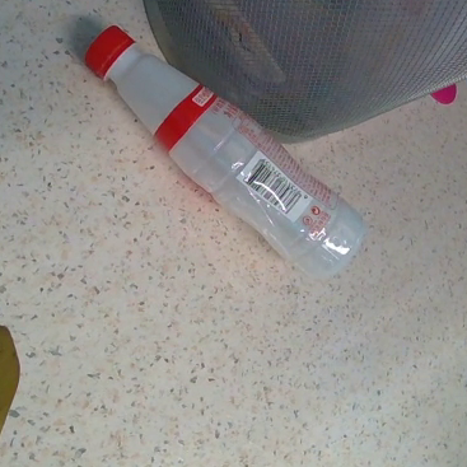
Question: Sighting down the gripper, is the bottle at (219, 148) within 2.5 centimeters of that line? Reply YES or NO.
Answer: NO

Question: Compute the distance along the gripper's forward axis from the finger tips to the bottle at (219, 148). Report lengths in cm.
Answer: Still 20.0 centimeters.

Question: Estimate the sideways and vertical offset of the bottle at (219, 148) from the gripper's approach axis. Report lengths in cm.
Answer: Go 2.3 centimeters left and 4.7 centimeters down.

